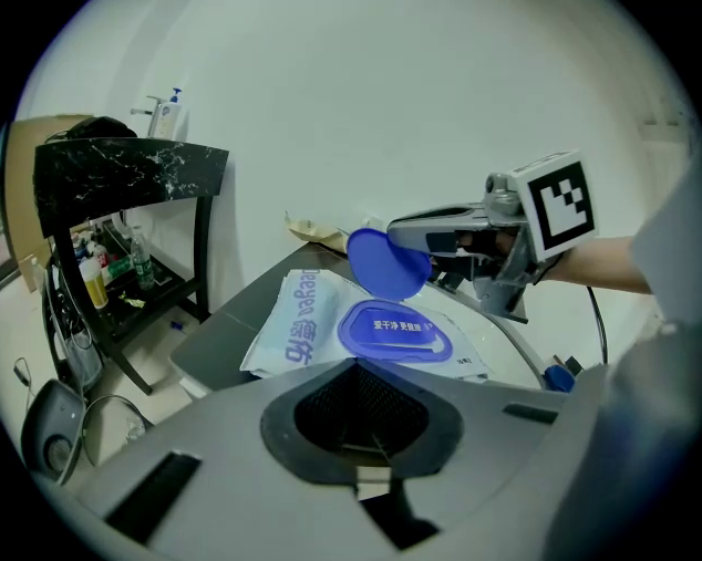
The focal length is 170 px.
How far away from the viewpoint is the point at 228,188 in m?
0.438

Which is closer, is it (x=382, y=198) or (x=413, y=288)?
(x=413, y=288)

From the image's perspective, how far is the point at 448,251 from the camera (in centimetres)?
14.3

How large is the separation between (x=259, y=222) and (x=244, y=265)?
17.6 cm

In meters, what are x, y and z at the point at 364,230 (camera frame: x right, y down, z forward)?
(0.015, -0.056, 0.181)

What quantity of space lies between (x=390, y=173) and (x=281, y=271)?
0.406m

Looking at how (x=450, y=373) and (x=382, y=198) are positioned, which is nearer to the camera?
(x=450, y=373)

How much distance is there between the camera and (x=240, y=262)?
55.2cm

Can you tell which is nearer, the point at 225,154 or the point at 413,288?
the point at 413,288

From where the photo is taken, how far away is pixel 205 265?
0.541 metres

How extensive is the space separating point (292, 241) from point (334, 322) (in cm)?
45.4

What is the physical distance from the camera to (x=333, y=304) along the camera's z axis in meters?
0.124

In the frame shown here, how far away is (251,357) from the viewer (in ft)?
0.245

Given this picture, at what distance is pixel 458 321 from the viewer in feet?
1.380

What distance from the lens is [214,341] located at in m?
0.080

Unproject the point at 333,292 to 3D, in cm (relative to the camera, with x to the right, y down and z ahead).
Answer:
(-1.4, 1.0, 13.3)

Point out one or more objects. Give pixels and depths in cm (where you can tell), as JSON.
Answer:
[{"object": "pack", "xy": [300, 324], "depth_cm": 9.8}, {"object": "black shelf", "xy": [128, 176]}, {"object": "lid", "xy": [388, 263], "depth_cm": 18.7}]

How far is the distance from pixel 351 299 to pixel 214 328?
0.103 meters
